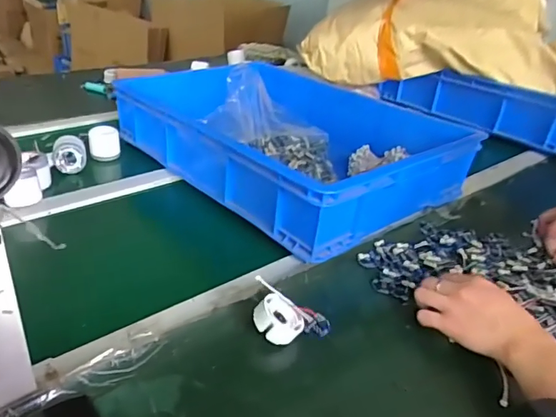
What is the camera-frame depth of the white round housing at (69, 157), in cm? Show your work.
Opposite edges: (69, 134), (69, 174)
True size parallel to the image plane ≈ 7.5 cm
Apparent size = 174 - 134 = 40 px
Focal length ≈ 460 px
Depth = focal length * true size / apparent size = 460 * 7.5 / 40 = 86.2 cm
